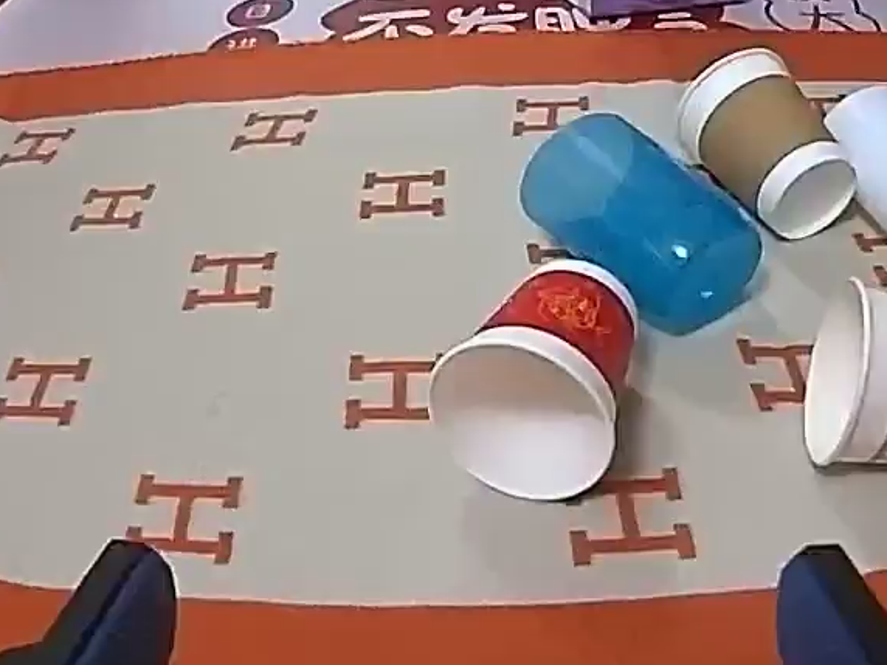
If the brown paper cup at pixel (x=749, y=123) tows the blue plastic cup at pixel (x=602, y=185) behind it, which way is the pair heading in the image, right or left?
right
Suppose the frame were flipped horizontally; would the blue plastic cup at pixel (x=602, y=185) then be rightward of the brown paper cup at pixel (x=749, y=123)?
yes
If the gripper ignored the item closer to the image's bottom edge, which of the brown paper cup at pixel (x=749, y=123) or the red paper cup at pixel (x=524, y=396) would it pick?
the brown paper cup
